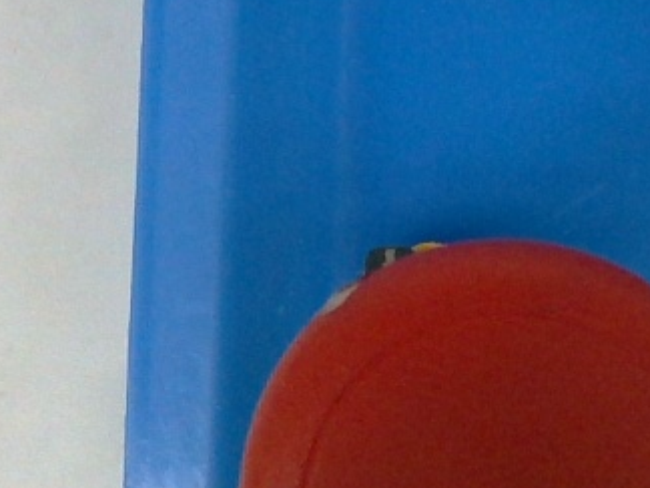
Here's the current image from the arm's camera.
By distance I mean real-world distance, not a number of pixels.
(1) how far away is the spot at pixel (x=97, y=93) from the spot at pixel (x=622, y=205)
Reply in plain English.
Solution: About 9.2 centimetres.
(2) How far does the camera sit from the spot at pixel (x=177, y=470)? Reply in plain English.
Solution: Looks like 9.9 centimetres.
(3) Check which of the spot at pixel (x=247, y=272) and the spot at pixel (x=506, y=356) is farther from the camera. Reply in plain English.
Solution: The spot at pixel (x=247, y=272), it's more distant.
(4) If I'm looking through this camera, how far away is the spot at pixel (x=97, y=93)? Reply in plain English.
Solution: Depth: 14.6 centimetres.
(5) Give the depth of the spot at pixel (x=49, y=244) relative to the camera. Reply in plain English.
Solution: Somewhere near 14.7 centimetres.
